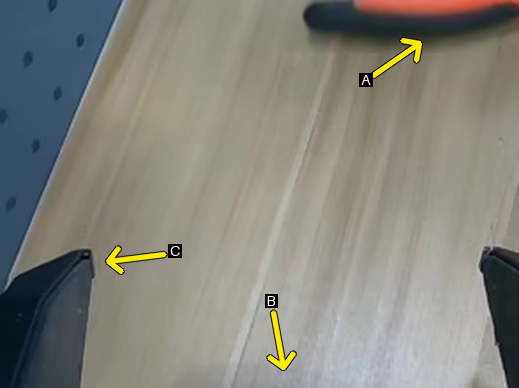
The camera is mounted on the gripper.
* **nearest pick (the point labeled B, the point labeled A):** The point labeled B.
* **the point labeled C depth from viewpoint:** 11 in.
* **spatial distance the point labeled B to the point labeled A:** 5 in.
